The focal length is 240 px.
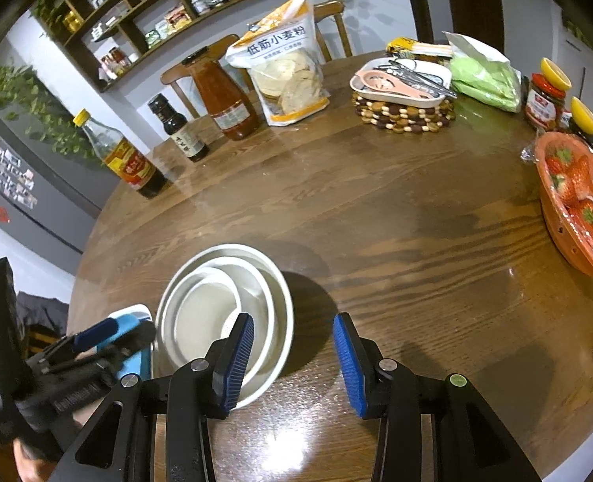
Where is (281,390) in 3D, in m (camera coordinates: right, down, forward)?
(-0.013, 0.133, 0.187)

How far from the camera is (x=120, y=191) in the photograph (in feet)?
1.836

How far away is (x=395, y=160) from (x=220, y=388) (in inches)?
11.49

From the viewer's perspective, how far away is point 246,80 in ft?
3.236

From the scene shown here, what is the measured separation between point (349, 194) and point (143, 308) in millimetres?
293

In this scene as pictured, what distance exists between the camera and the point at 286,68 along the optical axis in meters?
0.301

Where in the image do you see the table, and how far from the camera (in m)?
(395,231), 0.226 m

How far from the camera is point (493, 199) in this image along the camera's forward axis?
20.1 centimetres

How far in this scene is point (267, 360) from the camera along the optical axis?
5.92 inches

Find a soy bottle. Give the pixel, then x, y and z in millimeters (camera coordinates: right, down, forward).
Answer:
(119, 156), at (-322, -162, 338)

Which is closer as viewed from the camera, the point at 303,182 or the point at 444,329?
the point at 444,329

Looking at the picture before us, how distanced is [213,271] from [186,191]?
0.273 m

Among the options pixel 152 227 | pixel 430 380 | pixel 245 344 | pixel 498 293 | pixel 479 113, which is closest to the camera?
pixel 430 380

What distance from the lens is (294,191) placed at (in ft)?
0.979

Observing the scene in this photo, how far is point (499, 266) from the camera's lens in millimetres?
169

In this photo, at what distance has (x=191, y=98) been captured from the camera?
3.523 feet

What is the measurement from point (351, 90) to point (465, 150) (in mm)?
249

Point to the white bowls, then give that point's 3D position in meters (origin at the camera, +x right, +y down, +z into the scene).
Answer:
(226,302), at (-0.064, 0.055, 0.209)

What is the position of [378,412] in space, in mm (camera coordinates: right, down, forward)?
(28, 57, 63)

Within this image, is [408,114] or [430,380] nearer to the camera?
[430,380]
